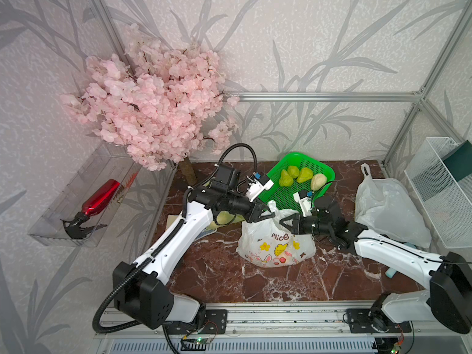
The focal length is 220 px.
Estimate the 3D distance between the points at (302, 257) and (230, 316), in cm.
31.8
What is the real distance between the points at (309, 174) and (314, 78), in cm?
42.7
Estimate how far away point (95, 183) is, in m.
0.728
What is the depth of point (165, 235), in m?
0.471
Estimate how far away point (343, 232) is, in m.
0.613
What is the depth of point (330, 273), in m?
0.860
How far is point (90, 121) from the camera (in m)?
0.640
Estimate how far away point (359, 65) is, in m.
0.890
